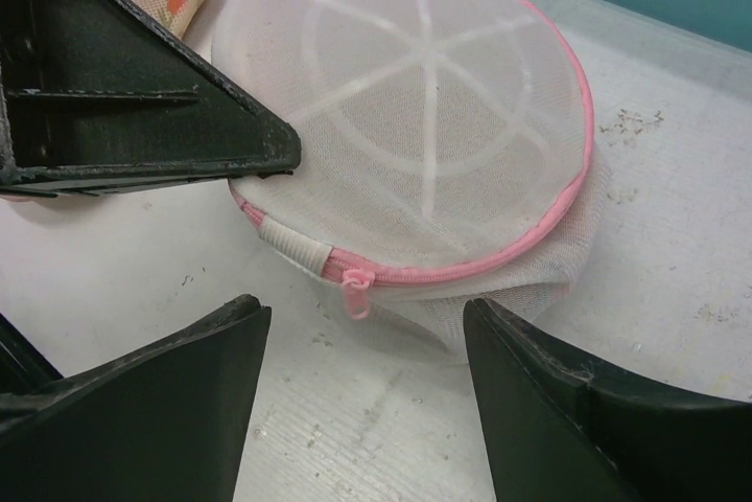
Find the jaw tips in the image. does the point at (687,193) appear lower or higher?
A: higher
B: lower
A
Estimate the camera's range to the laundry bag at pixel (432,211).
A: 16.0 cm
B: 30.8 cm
A
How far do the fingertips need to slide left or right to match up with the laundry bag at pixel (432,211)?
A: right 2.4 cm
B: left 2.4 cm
A
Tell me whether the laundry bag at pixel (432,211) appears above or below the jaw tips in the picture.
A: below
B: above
B
